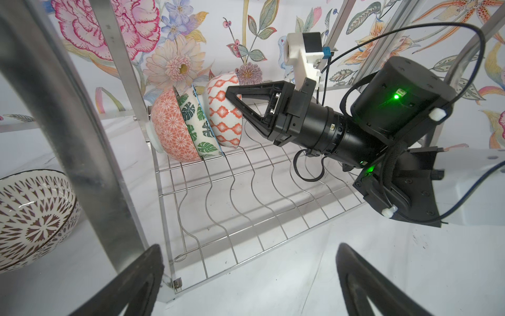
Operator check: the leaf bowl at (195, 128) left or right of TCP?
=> It's left for the leaf bowl at (195, 128).
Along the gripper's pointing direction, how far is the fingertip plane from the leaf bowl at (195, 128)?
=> Approximately 17.4 cm.
